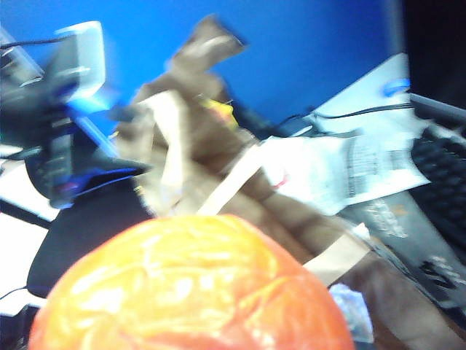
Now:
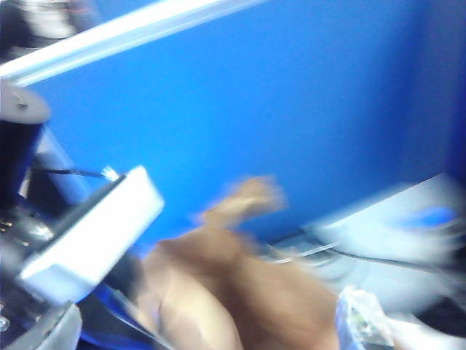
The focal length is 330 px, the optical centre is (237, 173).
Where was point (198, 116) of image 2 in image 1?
[168, 11]
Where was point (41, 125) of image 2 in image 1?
moved
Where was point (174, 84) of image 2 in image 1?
out of view
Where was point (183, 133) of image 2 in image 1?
[158, 32]
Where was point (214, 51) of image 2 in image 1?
out of view
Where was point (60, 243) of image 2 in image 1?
moved
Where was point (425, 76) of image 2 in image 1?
out of view
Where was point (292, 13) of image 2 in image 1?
out of view
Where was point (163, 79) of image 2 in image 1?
out of view
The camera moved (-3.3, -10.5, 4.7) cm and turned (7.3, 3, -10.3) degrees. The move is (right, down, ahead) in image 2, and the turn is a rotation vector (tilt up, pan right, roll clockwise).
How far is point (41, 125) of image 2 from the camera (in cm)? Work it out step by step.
Match in image 1: it moved, so can't triangulate
Depth ≈ 20.3 cm
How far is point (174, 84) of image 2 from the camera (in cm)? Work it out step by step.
Match in image 1: out of view, so can't triangulate
Depth ≈ 40.2 cm
